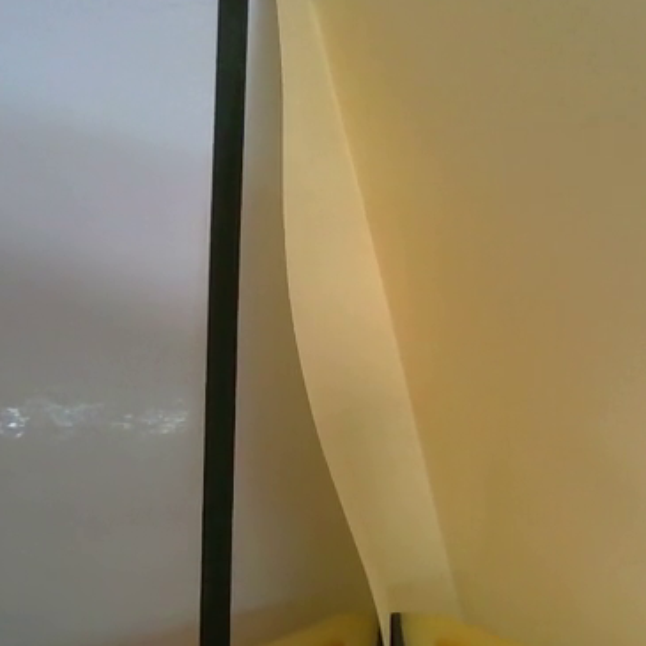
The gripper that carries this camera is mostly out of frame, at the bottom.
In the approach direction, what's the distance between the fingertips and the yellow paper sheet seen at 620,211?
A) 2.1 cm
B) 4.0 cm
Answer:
A
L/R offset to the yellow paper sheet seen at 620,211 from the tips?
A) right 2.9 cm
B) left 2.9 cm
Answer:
A
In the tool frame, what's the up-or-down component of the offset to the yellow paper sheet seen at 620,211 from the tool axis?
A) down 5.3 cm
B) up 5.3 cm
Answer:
B
